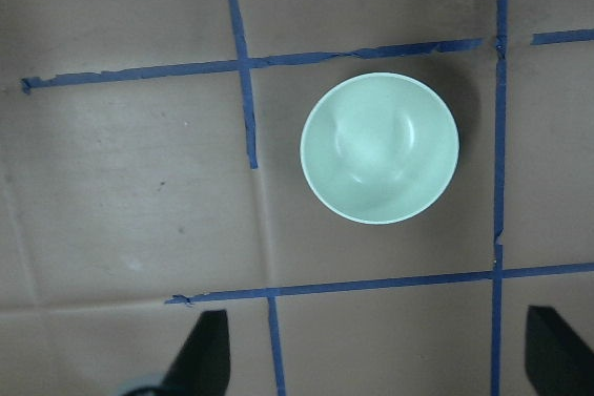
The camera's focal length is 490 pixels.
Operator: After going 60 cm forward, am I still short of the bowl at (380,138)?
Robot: nope
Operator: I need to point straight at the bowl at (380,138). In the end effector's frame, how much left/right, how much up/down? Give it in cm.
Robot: right 2.4, up 3.8
